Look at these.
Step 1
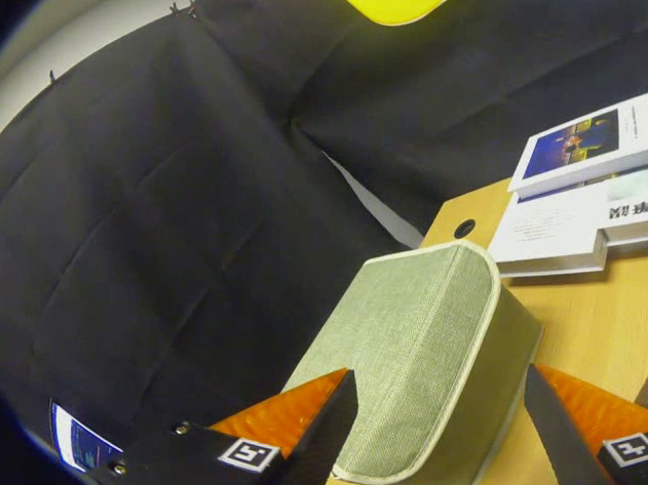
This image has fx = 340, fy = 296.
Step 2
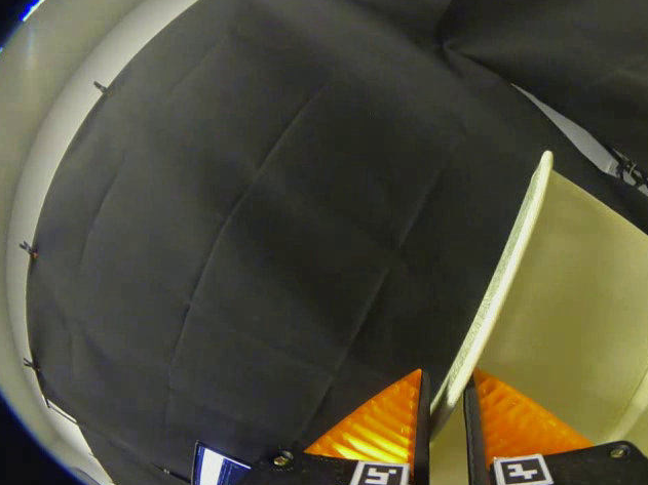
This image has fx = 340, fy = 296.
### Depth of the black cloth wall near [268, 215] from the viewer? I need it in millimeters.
777 mm

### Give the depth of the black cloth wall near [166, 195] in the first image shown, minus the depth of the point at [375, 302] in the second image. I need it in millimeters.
225 mm

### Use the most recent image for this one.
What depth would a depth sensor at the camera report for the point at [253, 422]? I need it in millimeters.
785 mm

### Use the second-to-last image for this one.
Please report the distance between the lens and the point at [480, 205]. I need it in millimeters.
703 mm

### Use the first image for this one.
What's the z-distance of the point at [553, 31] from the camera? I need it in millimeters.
390 mm

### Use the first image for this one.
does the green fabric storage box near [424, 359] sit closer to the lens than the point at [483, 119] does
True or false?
true

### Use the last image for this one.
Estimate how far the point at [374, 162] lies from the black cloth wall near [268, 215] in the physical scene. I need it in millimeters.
280 mm

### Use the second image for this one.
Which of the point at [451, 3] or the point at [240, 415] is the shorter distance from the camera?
the point at [451, 3]

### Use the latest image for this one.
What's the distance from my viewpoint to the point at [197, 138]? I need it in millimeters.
807 mm

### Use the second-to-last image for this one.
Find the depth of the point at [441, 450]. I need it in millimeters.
233 mm

